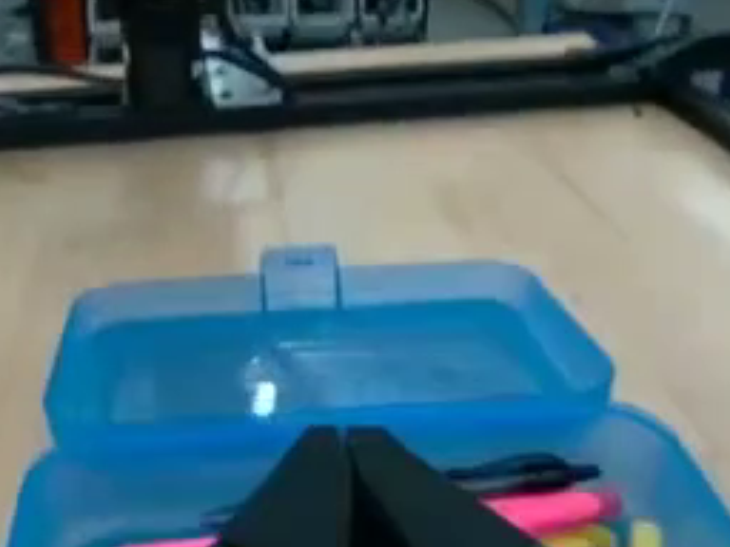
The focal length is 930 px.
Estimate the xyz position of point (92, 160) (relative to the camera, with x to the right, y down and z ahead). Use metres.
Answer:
(-0.181, -0.075, 0.597)

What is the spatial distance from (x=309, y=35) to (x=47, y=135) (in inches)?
62.08

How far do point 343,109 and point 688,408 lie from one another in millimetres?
351

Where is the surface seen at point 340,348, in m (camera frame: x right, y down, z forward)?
(-0.012, 0.034, 0.418)

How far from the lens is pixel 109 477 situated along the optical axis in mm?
314

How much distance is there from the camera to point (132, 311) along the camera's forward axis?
1.345 feet

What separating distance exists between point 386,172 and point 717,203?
19.2 centimetres

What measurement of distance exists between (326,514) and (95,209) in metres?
0.485

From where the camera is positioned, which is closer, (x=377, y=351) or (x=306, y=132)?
(x=377, y=351)

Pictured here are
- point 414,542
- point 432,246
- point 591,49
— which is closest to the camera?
point 414,542

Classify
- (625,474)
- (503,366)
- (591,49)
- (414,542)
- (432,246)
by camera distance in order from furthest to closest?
(591,49) > (432,246) > (503,366) > (625,474) > (414,542)

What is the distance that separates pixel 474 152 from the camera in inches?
24.48

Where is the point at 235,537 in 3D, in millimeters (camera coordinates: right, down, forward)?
(-11, 22, 74)

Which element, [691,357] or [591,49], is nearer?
[691,357]

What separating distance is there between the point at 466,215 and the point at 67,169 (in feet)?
0.844

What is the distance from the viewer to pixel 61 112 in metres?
0.616

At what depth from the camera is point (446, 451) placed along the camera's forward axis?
1.086ft

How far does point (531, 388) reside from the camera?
0.394 meters

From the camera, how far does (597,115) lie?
0.682 meters

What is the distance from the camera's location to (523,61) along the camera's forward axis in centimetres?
72.6

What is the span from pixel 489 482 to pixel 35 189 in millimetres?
363

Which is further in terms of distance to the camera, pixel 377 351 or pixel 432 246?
pixel 432 246

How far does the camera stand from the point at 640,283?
479 mm
